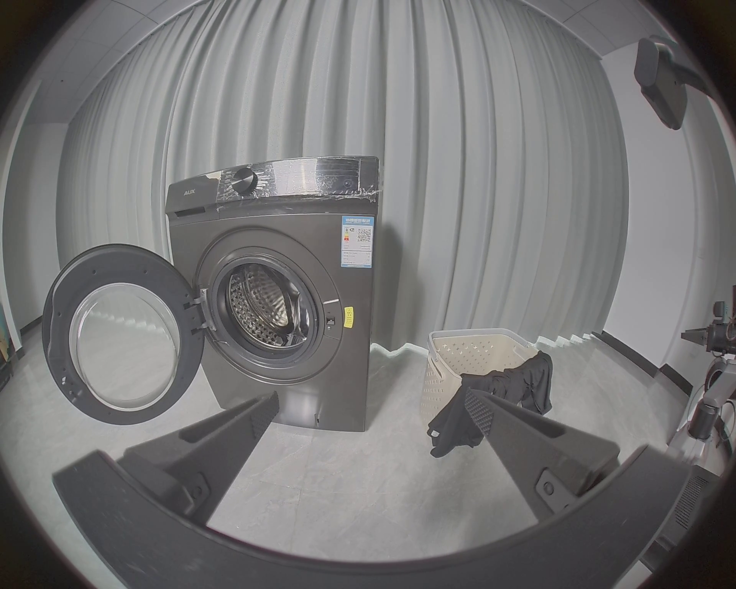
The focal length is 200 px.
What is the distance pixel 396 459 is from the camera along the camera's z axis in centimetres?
54.0

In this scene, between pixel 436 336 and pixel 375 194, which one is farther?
pixel 436 336

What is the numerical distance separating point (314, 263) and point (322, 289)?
63mm

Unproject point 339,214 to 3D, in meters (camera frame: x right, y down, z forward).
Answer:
(-0.059, -0.163, 0.398)

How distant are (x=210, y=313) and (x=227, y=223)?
0.278 meters

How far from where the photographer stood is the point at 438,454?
0.459 meters

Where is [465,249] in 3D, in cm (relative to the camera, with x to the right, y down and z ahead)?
(52.0, -23.1, 98.7)

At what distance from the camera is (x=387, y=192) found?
0.912 m

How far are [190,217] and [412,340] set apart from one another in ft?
3.921

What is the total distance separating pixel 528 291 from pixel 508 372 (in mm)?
822

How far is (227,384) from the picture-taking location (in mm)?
575

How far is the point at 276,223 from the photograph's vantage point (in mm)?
404

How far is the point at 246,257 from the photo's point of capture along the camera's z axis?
0.437 metres

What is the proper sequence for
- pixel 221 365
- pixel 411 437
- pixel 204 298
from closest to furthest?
1. pixel 204 298
2. pixel 221 365
3. pixel 411 437

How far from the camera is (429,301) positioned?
107.3 cm

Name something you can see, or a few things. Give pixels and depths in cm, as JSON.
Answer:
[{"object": "basket", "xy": [479, 356], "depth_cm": 73.3}]

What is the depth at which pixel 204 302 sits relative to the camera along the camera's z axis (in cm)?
48.1

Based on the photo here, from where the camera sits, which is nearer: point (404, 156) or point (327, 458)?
point (327, 458)
